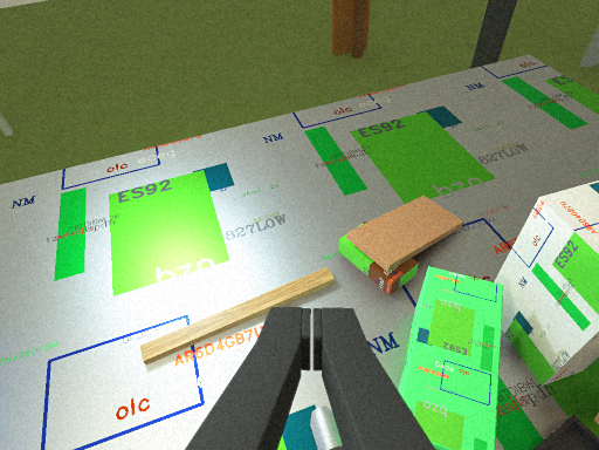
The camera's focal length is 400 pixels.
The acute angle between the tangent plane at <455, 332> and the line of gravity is 90 deg.
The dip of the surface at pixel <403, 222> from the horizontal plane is 13 deg.
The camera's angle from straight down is 42 deg.
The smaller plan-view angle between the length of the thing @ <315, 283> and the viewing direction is 69 deg.
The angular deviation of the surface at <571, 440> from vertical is 90 deg.
